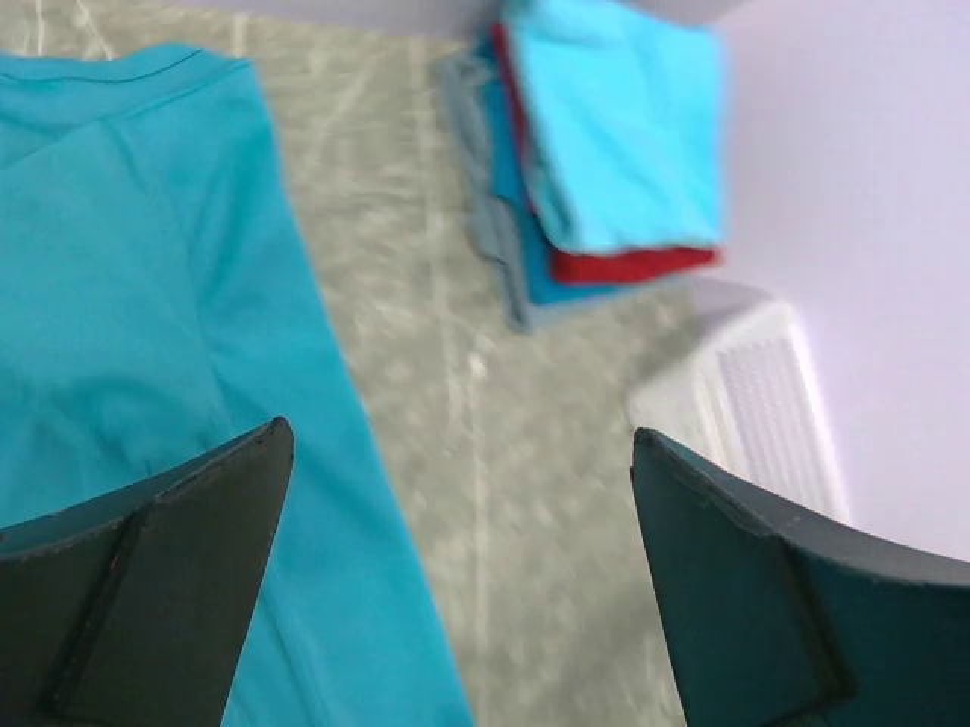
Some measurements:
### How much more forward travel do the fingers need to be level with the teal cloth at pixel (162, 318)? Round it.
About 5 inches.

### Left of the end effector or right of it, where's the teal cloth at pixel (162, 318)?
Left.

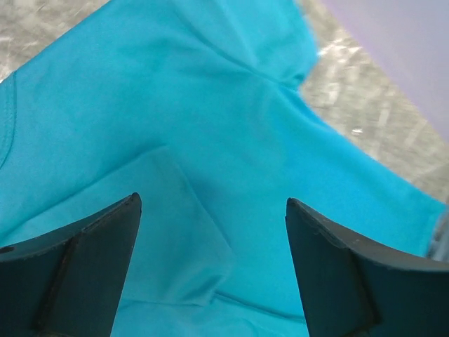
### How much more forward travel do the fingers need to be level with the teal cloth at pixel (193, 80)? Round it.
About 6 inches.

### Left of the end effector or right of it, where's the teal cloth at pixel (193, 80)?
Left.

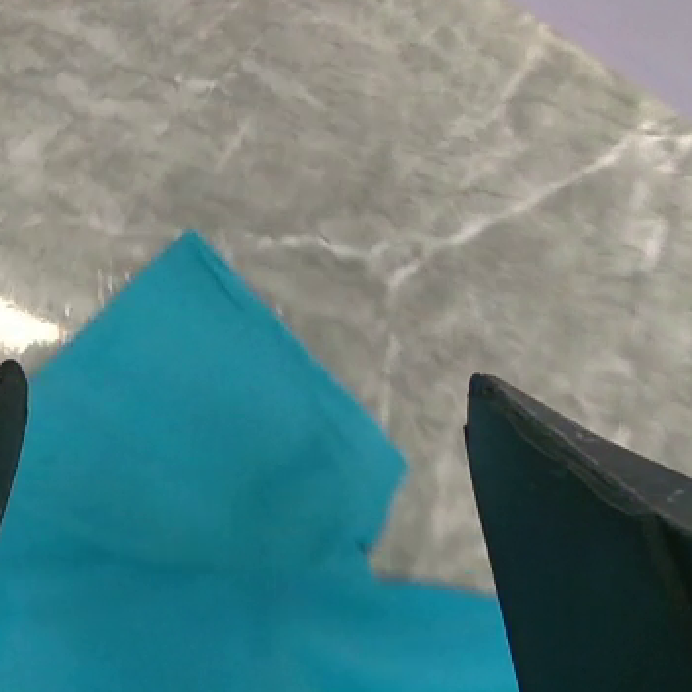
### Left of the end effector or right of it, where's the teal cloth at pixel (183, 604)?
Left.

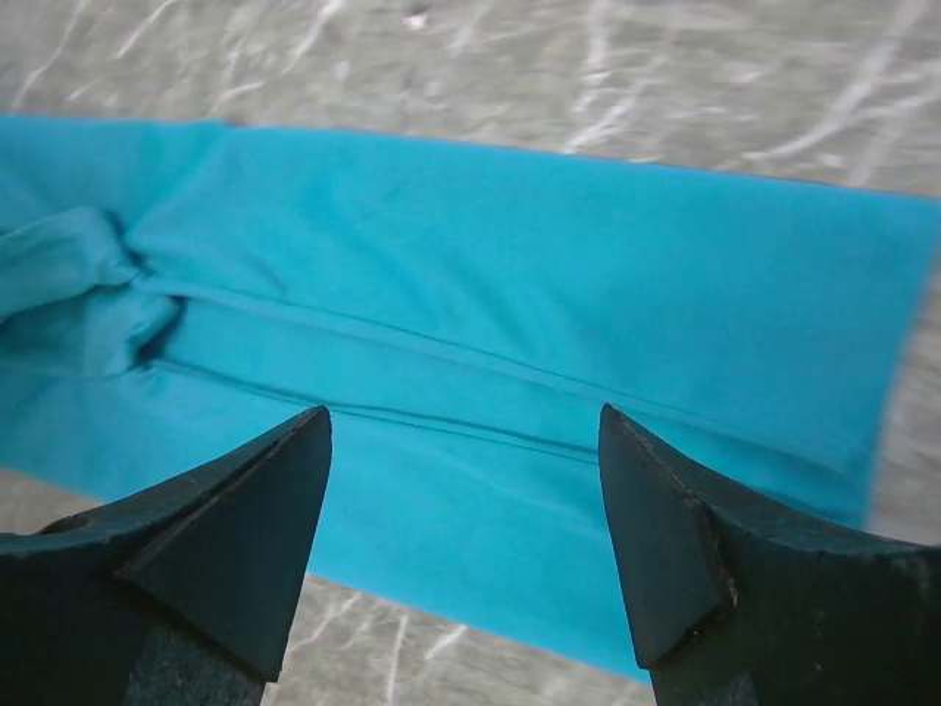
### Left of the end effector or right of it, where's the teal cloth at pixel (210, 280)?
Left.

